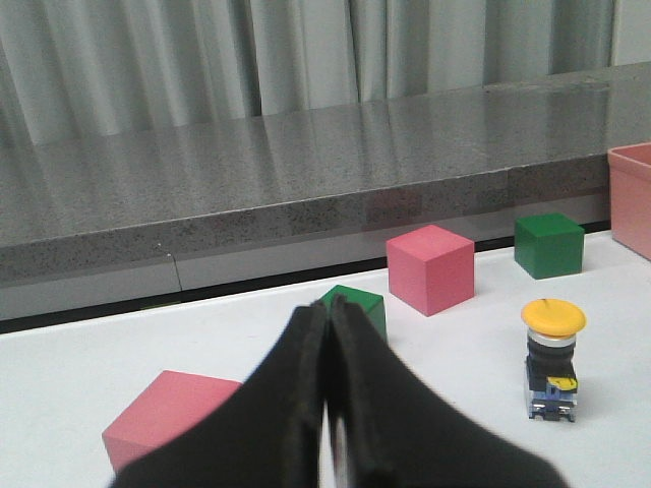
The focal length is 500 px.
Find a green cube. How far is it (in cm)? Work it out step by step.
Pixel: (547, 239)
Edges: (549, 214), (549, 277)
Size in the image = 277 - 214 = 63 px
Actual size: about 6.6 cm
Depth = focal length * actual size / size in the image = 500 * 6.6 / 63 = 52.4 cm
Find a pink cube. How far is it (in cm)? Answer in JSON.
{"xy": [430, 259], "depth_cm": 44.9}
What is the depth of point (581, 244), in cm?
49.6
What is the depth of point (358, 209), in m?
0.537
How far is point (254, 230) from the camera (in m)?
0.531
